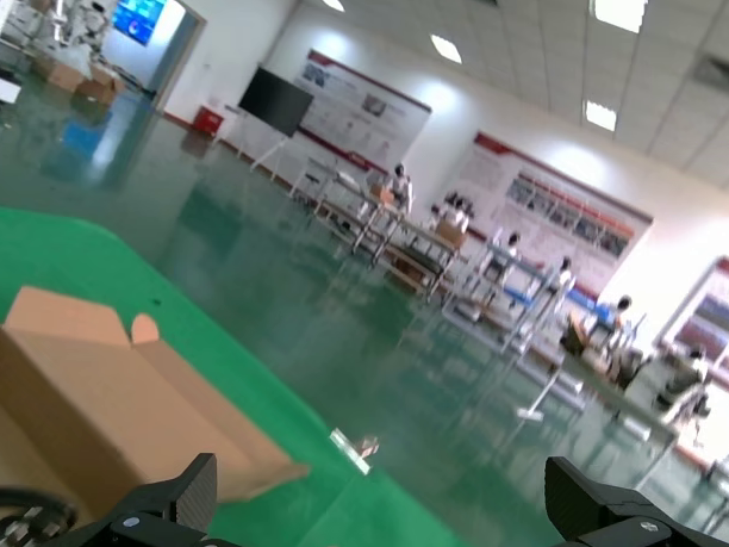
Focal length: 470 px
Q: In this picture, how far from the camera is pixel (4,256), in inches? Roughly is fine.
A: 24
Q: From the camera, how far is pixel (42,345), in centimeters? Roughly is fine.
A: 43
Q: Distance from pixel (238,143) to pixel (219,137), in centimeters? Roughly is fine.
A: 37
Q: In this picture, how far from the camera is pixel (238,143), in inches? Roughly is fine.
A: 291
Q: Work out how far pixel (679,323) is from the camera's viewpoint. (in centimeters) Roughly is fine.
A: 553
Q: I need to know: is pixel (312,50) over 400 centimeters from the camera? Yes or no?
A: yes
